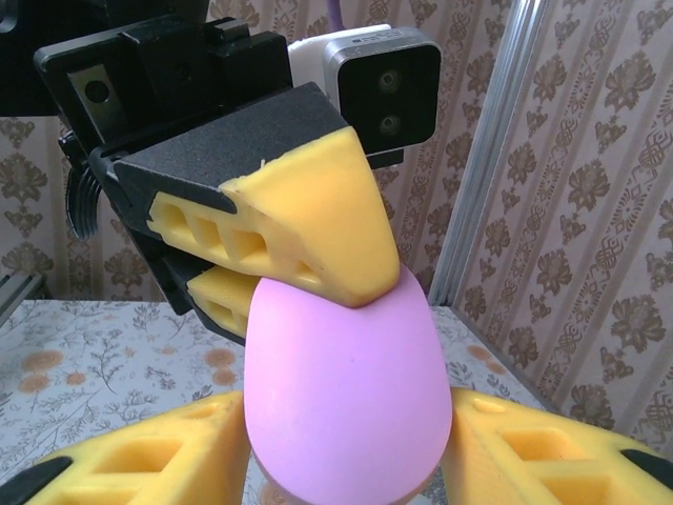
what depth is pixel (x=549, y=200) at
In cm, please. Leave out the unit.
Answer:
64.1
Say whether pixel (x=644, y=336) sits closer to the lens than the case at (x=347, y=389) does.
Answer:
Nope
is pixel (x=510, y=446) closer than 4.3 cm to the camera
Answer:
Nope
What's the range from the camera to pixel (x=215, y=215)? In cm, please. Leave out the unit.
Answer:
9.1
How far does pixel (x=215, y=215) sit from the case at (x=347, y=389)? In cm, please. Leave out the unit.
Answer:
4.7
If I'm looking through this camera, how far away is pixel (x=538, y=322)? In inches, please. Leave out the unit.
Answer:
25.4
